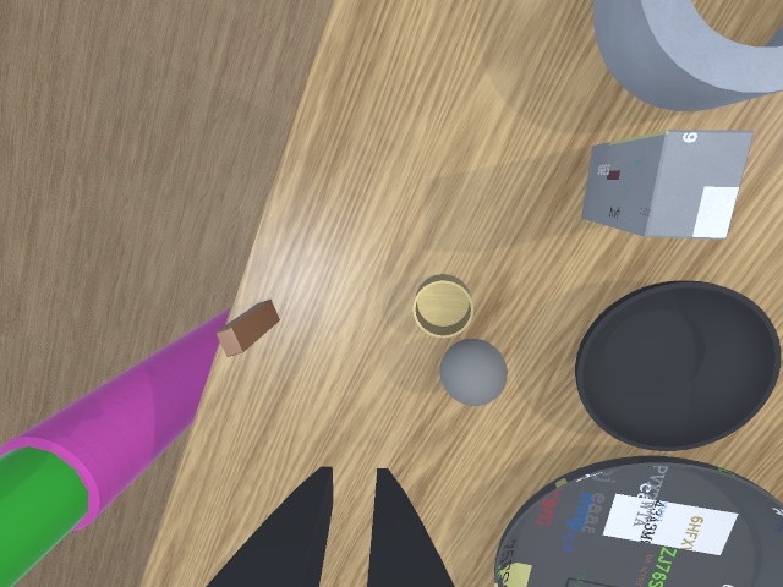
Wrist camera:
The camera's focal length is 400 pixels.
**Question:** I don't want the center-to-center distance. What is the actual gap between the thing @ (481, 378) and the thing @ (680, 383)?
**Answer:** 0.038 m

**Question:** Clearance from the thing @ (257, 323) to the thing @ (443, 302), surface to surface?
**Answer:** 0.092 m

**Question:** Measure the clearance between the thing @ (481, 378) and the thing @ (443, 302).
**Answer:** 0.005 m

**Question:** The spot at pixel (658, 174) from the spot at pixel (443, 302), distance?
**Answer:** 0.131 m

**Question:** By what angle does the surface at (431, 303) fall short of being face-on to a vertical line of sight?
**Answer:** 0°

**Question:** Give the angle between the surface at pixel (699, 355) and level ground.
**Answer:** 2°

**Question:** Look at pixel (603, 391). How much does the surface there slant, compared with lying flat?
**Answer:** 33°

